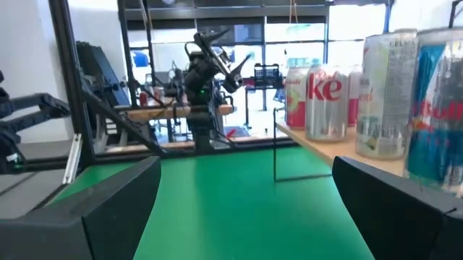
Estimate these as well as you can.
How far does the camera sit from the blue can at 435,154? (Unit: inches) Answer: Roughly 8.2 inches
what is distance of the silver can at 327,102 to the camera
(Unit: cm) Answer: Roughly 38.9 centimeters
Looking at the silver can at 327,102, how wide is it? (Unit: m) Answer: Roughly 0.067 meters
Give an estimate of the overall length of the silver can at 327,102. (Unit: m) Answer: Roughly 0.125 meters
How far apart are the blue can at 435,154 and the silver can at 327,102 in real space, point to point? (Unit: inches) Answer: Roughly 7.7 inches
